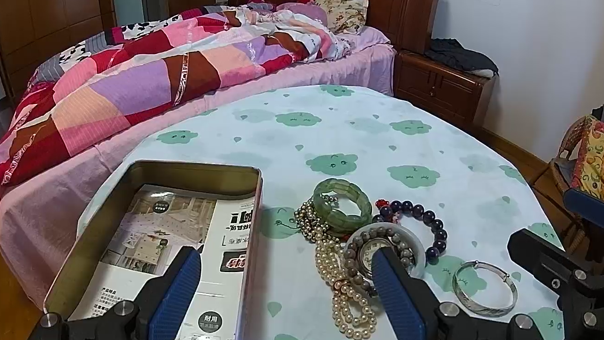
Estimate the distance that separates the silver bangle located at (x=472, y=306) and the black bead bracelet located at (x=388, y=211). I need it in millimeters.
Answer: It's about 129mm.
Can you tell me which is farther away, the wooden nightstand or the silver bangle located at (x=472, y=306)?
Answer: It would be the wooden nightstand.
